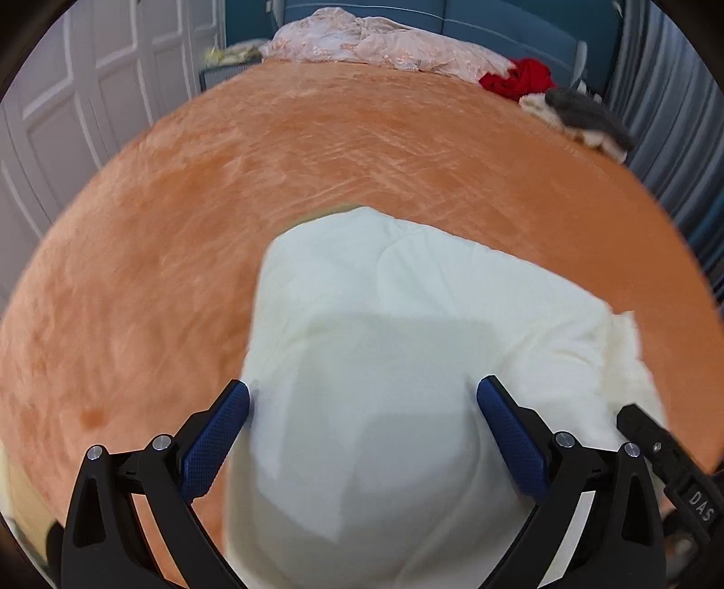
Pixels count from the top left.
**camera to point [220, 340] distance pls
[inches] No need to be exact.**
7 inches.

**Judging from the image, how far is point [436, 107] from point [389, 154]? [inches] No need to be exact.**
13 inches.

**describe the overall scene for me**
A wrist or gripper camera looks across a bed with an orange cover, with a white piece of fabric held up close between two black jaws with blue pads. At the far end there's a pale crumpled fabric against a blue headboard, with red and dark grey cloth bundles beside it. White paneled doors are on the left and grey-blue curtains on the right.

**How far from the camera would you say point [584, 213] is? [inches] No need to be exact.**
13 inches.

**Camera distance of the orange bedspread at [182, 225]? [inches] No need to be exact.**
9 inches.

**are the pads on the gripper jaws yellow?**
no, they're blue

